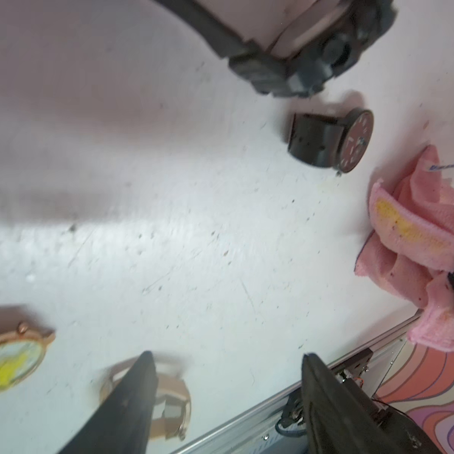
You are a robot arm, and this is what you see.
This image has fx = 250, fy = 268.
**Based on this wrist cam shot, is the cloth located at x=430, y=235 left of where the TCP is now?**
No

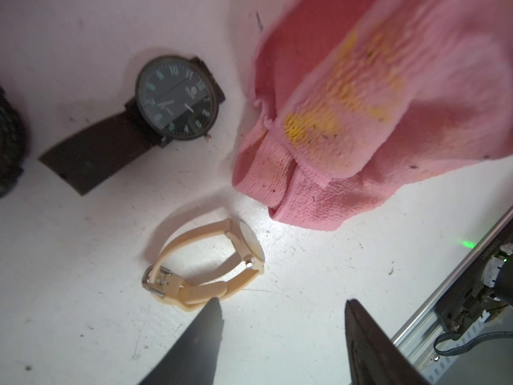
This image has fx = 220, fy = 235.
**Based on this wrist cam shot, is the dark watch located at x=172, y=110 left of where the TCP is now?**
Yes

